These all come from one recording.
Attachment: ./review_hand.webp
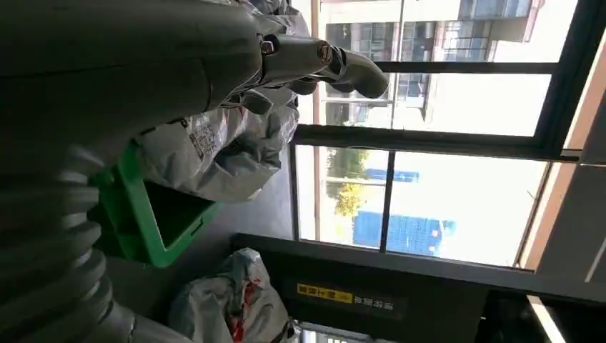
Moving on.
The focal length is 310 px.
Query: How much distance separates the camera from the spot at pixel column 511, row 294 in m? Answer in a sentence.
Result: From the lens, the spot at pixel column 511, row 294 is about 0.397 meters away.
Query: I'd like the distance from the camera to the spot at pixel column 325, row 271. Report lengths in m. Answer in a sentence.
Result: The camera's distance to the spot at pixel column 325, row 271 comes out to 0.459 meters.
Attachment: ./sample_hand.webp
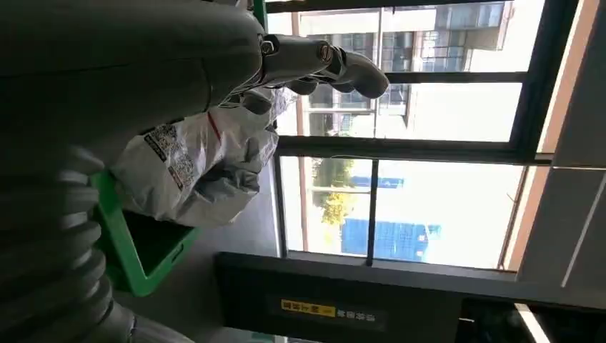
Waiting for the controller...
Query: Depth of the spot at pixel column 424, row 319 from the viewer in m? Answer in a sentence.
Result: The depth of the spot at pixel column 424, row 319 is 0.445 meters.
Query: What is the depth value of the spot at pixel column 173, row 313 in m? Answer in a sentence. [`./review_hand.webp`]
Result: From where the picture was taken, the spot at pixel column 173, row 313 is about 0.334 meters away.
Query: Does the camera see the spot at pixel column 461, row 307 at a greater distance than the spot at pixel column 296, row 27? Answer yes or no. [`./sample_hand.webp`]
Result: No
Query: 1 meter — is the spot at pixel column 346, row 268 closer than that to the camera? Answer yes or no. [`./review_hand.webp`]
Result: Yes
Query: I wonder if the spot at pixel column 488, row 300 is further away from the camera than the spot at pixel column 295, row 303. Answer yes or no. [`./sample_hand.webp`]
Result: No
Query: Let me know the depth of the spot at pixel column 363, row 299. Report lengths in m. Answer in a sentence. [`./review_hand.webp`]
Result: The z-distance from the camera to the spot at pixel column 363, row 299 is 0.456 meters.
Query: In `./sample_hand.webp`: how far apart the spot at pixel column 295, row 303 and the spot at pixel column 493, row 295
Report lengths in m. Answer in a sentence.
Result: The spot at pixel column 295, row 303 and the spot at pixel column 493, row 295 are 0.285 meters apart.
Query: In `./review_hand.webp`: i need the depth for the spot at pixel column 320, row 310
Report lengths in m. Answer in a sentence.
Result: Judging by eye, the spot at pixel column 320, row 310 is 0.482 meters from the camera.
